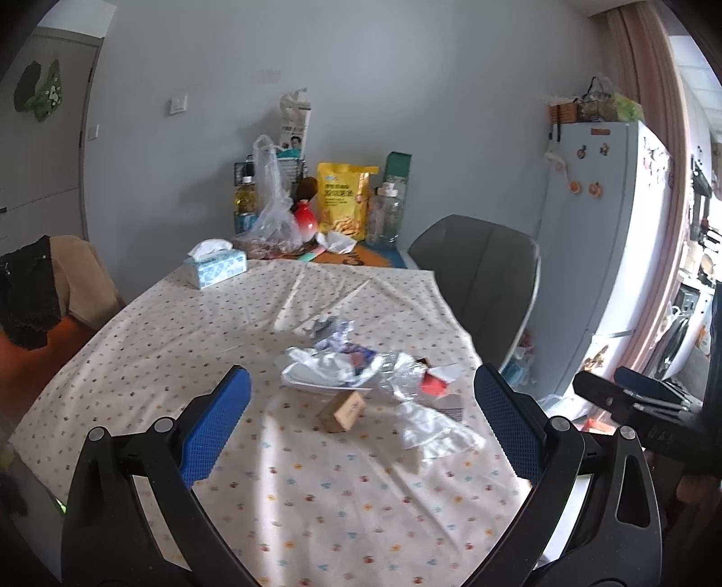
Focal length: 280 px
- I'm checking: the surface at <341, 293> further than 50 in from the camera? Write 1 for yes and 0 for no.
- 0
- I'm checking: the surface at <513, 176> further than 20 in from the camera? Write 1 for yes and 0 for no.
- 1
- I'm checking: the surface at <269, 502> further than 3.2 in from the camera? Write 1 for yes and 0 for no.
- 1
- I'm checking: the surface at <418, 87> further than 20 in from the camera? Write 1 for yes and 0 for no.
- 1
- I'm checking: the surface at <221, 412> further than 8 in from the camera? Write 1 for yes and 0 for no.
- 0
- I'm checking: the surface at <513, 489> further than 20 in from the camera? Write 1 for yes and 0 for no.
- 0
